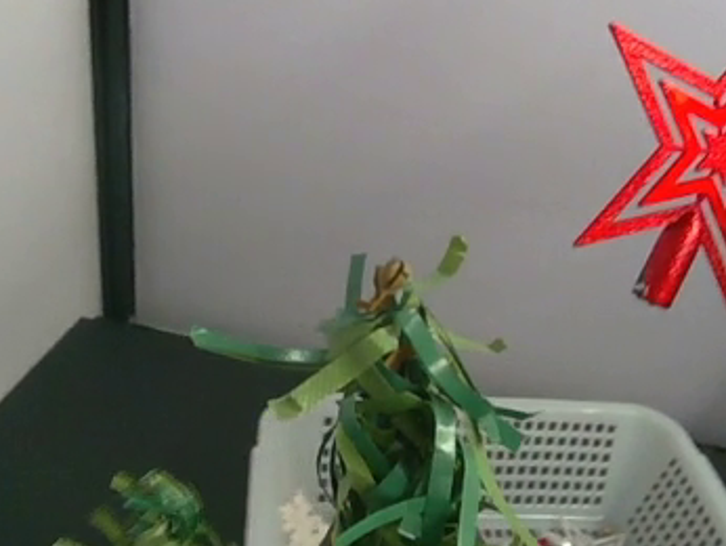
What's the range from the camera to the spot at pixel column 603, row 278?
82.5 centimeters
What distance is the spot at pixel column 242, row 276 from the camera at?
91.8 centimeters
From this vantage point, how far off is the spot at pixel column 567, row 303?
84.7 centimeters
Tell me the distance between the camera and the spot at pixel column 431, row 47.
75.2 centimeters
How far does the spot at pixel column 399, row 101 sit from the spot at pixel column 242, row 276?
27.1 centimeters
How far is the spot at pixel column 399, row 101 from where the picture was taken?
78.4 centimeters
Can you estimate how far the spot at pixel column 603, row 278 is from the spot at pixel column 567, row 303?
4.6 centimeters
